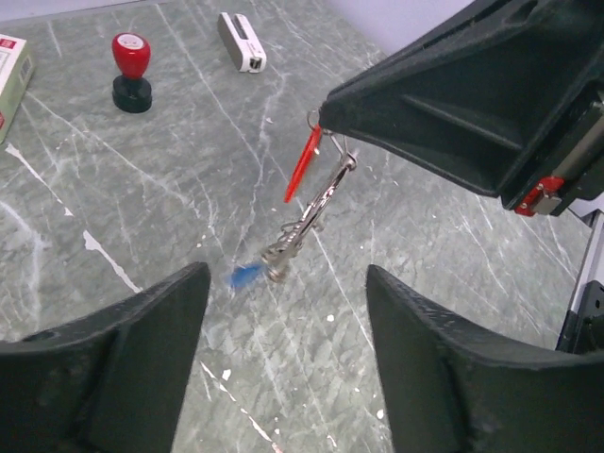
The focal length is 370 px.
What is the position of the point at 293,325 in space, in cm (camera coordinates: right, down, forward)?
(-0.7, 8.9, 34.4)

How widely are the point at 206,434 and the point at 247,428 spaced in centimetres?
3.2

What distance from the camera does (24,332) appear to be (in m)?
0.27

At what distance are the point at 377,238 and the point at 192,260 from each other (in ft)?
0.70

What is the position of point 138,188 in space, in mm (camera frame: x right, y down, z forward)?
(-161, -40, 364)

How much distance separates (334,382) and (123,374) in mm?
280

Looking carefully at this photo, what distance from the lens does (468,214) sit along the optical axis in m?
0.52

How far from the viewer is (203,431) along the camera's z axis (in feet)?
0.90

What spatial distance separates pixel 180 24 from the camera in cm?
52.4

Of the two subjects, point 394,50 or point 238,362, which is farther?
point 394,50

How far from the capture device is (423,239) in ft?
1.52

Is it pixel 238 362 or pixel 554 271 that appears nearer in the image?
pixel 238 362

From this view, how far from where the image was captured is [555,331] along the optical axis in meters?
0.46

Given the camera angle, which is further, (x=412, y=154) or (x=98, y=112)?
(x=98, y=112)

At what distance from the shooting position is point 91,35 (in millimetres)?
451

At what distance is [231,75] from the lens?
0.50 metres

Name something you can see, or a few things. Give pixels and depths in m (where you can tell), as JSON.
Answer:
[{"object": "red-headed key", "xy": [302, 165]}, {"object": "blurred blue-headed key", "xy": [245, 276], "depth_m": 0.350}, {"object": "keyring", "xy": [342, 156]}]

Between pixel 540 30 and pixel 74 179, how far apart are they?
37.0 cm
